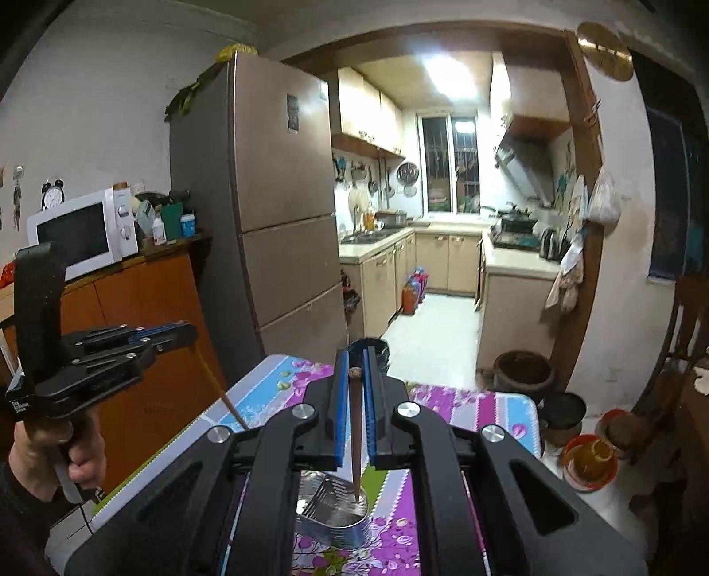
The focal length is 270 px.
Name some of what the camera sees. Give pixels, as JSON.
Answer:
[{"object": "microwave", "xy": [79, 234]}, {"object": "brown wooden chopstick", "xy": [355, 434]}]

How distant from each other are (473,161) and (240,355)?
3285 mm

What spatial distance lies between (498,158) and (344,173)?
1717 millimetres

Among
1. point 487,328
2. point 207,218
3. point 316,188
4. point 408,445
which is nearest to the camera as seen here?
point 408,445

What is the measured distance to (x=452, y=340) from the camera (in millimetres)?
2152

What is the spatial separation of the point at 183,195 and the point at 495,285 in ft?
5.253

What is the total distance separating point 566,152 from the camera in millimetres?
1107

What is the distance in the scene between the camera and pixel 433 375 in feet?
5.824

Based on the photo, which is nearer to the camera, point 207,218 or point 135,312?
point 135,312

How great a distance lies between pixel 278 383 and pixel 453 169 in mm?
3261

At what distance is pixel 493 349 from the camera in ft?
5.082

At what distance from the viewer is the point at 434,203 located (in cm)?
325.3

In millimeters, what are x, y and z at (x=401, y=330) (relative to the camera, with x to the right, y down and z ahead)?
(406, 335, 2400)

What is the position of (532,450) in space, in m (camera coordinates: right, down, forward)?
(0.352, 0.313, 0.389)

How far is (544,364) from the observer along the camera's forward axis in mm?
1254

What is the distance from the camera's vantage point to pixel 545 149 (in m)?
1.439

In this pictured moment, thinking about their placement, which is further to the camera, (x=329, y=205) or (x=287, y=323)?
(x=329, y=205)

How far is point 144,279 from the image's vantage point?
2.376ft
